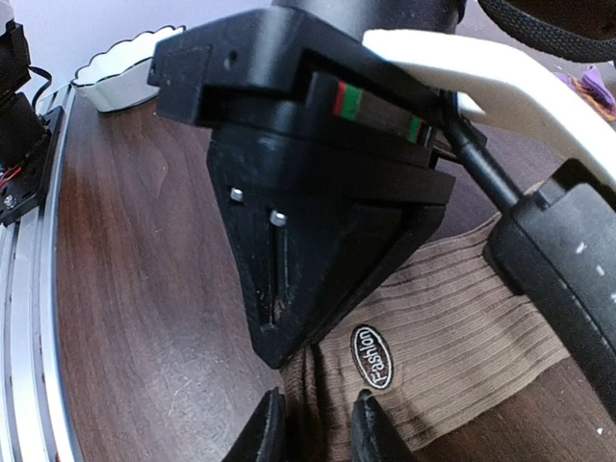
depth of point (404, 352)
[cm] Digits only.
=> 12.0
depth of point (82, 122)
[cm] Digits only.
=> 28.4
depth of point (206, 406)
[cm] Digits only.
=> 11.4
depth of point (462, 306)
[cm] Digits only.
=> 13.0
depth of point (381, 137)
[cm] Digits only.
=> 6.1
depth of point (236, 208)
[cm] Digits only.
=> 10.1
